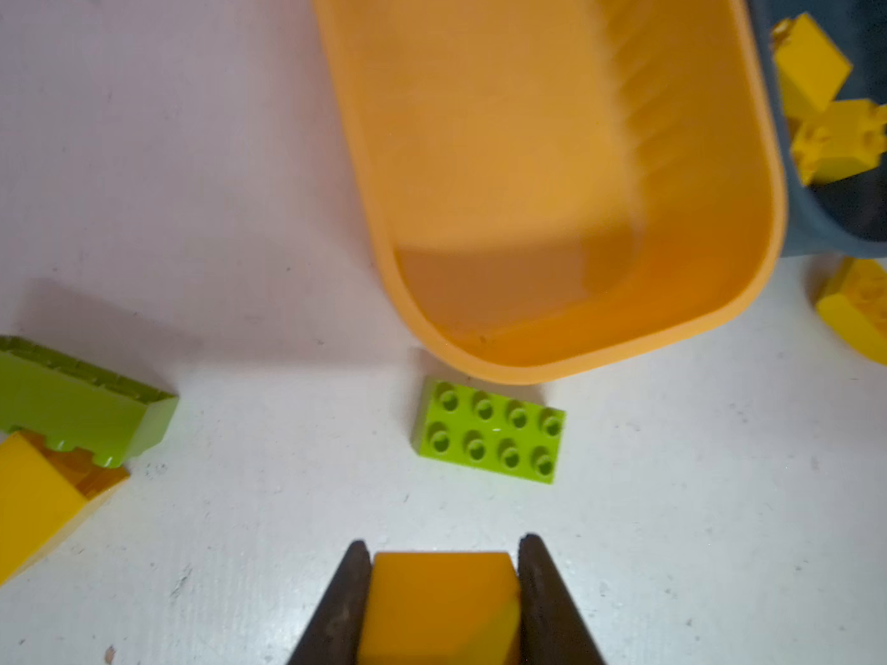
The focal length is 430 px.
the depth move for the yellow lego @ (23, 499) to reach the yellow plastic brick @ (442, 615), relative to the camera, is closer
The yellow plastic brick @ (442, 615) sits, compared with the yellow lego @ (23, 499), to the right in the photo.
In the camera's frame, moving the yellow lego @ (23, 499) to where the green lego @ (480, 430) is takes 155 millimetres to the right, 11 millimetres up and 46 millimetres forward.
